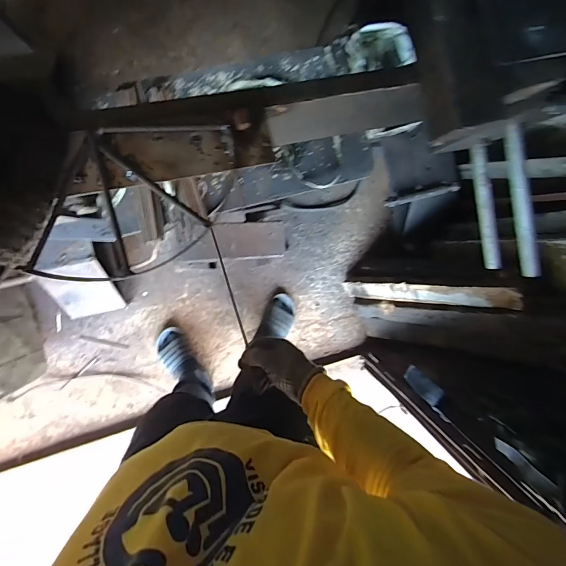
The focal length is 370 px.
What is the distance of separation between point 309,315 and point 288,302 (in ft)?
0.31

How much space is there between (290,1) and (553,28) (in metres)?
1.22

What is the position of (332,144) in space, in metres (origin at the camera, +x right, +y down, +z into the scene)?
(0.125, -0.340, 0.889)

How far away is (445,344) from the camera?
104.0cm

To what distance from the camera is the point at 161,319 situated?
1.28m

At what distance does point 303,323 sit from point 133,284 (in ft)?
1.91

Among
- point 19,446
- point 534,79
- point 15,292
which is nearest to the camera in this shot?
point 534,79

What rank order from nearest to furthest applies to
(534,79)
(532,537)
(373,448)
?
(532,537) → (534,79) → (373,448)

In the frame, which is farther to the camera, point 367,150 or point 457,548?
point 367,150

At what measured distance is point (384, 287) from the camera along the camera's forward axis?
113.3cm

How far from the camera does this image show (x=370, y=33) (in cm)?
77.7

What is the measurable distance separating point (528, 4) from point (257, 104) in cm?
23.4

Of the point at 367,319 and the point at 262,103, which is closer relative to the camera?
the point at 262,103

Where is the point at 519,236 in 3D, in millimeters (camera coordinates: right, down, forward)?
(413, -82, 622)

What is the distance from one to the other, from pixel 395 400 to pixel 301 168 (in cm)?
65.5

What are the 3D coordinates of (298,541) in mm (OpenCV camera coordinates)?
(11, 159, 240)

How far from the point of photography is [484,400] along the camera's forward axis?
709 millimetres

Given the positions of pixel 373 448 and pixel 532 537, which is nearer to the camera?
pixel 532 537

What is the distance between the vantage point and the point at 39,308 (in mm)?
1229

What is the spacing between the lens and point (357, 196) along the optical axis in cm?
129.3

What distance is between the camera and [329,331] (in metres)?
1.34

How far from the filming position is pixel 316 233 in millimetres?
1300

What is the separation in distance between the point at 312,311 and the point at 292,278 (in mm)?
136
